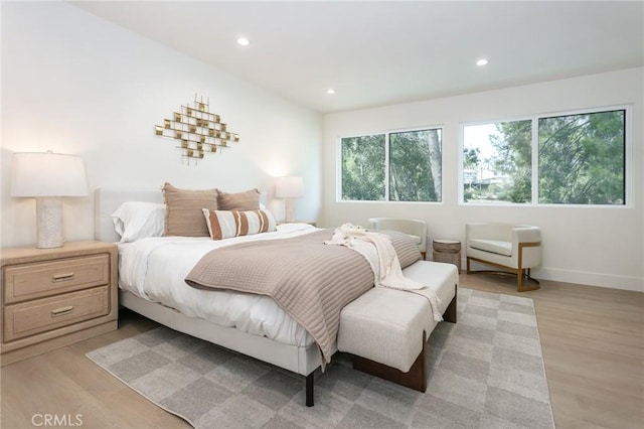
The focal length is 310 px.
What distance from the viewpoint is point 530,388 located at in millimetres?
1729

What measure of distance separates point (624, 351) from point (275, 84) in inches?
172

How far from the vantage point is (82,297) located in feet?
7.27

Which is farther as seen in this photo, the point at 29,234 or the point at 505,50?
the point at 505,50

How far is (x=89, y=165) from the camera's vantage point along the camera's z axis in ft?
8.64

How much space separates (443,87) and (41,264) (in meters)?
4.61

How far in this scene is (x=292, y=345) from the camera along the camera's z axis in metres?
1.58

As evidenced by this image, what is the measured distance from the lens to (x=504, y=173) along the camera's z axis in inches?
172

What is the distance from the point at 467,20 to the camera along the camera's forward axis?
2609 mm

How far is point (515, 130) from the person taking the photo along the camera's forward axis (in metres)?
4.28

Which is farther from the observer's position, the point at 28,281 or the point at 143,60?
the point at 143,60

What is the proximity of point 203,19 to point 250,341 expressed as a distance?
264 cm

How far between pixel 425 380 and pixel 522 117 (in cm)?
397

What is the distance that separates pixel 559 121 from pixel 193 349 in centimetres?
491

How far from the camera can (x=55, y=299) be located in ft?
6.84

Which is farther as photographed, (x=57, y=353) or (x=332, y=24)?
(x=332, y=24)

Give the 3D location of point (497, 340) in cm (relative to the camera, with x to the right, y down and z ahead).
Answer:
(132, 95, 231)

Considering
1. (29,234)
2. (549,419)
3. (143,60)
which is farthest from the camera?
(143,60)

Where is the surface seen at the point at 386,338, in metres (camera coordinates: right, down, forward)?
(0.32, 0.62, 1.53)

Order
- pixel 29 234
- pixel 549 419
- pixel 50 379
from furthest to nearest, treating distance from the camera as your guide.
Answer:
1. pixel 29 234
2. pixel 50 379
3. pixel 549 419

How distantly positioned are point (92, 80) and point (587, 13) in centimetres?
417

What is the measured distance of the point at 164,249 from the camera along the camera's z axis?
2246mm

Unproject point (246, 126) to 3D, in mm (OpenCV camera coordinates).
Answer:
(-1018, -1180, 4109)
